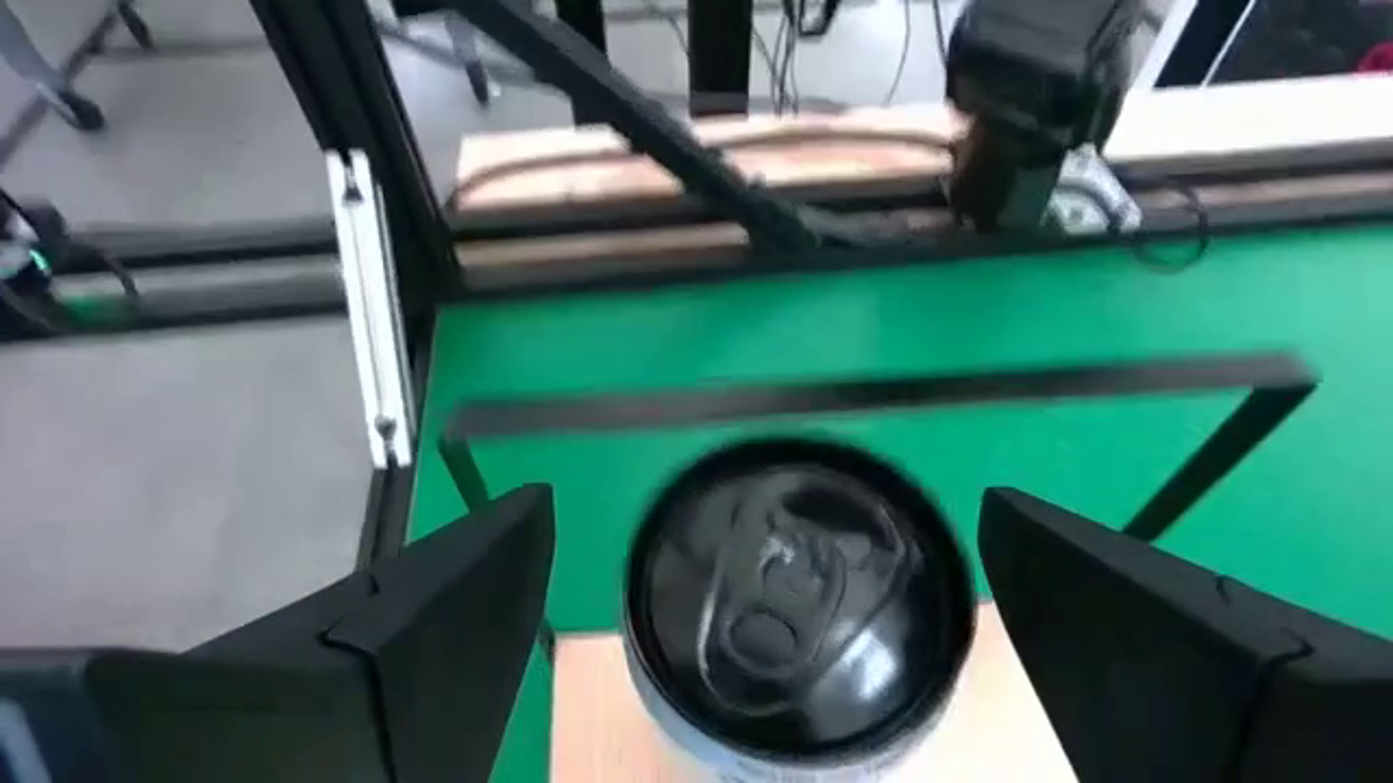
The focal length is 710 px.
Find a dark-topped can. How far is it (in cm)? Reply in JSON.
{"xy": [795, 588], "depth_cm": 11.2}
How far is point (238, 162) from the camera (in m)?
1.648
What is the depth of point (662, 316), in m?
0.424
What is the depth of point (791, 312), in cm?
42.7
